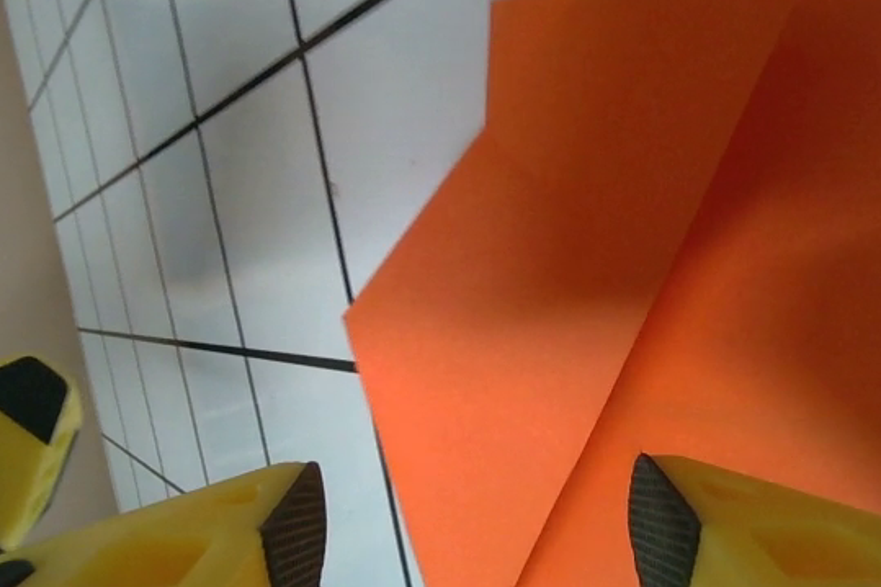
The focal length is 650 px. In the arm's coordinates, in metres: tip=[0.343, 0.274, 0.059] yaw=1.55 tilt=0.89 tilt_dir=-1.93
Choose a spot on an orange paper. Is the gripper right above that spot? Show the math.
Orange paper: at (494, 327)
Where the gripper would land: (657, 403)
Error right in the picture ≈ -0.020 m
Error up in the picture ≈ 0.016 m
Picture right, in the arm's axes = (cos(yaw), sin(yaw)) = (cos(1.55), sin(1.55)) = (0.021, 1.000)
Picture up, in the arm's axes = (-sin(yaw), cos(yaw)) = (-1.000, 0.021)
Move = error right × picture right + error up × picture up = -0.020 × (0.021, 1.000) + 0.016 × (-1.000, 0.021) = (-0.016, -0.020) m
New position = tip + move = (0.343, 0.274) + (-0.016, -0.020) = (0.327, 0.254) m
Length of the move = √((-0.016)² + (-0.020)²) = 0.026 m
Lined up (within 0.02 m)? 0.026 ≥ 0.02, so no
